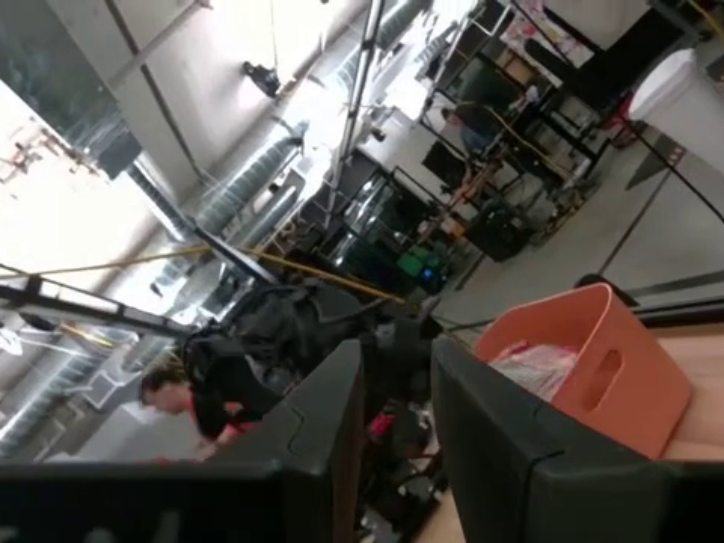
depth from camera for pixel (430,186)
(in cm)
528.2
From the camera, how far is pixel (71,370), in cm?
419.5
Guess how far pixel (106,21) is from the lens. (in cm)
274.5
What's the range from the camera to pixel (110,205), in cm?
369.6
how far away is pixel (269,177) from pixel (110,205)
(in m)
1.693
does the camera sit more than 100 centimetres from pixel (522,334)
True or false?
False
